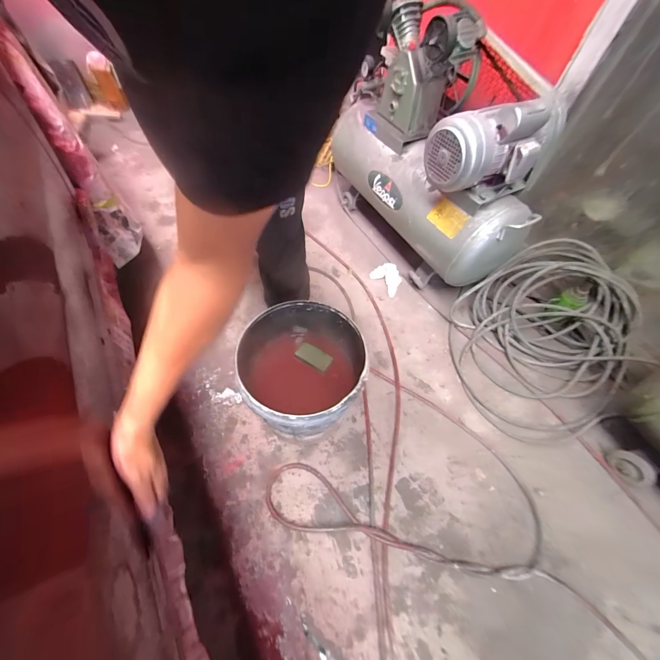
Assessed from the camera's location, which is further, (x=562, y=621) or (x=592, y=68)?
(x=592, y=68)

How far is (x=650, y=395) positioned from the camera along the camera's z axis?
32.77 inches

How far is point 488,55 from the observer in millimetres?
934

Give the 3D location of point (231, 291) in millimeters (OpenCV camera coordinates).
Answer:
(-111, -44, 327)

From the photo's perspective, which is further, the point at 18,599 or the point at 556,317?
the point at 556,317

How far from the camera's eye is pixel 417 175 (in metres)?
1.03

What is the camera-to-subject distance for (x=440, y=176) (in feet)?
2.78

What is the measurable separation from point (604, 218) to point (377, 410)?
37.91 inches

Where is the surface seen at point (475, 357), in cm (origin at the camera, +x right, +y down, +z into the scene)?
(55.1, 10.6, 109.5)

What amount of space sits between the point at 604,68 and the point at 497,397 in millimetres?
1071

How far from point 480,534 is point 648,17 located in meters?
1.47

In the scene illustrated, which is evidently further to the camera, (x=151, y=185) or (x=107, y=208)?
(x=151, y=185)

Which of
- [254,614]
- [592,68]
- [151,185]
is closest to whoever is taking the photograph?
[254,614]

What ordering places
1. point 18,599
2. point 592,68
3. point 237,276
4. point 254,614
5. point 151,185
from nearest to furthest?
point 237,276 < point 18,599 < point 254,614 < point 592,68 < point 151,185

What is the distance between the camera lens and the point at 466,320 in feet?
3.76

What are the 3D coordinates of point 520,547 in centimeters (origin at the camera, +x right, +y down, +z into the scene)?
(51.2, 58.5, 77.7)

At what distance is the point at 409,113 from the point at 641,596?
1.53 meters

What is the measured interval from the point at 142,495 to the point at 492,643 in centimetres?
87.1

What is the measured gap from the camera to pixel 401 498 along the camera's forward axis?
2.719ft

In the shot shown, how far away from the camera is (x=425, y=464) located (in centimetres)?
87.8

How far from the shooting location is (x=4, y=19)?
2.907 ft

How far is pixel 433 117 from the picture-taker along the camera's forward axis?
3.591 feet

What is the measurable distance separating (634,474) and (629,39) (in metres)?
1.23
